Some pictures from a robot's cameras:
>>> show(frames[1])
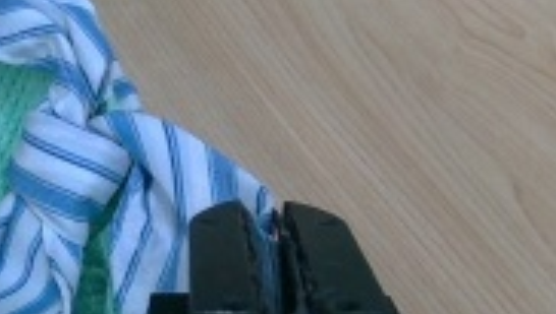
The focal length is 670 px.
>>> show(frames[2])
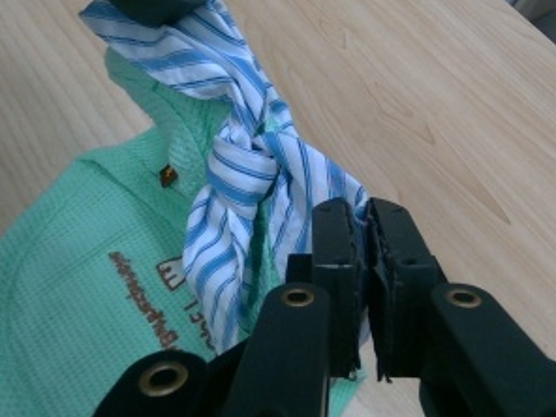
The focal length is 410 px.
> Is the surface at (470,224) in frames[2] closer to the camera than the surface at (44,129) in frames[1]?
No.
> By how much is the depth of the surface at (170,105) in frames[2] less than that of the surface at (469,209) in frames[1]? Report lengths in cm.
7.0 cm.
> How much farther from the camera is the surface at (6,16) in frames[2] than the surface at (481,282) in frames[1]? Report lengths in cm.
6.8 cm.
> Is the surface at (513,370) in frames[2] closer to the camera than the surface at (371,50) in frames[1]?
Yes.
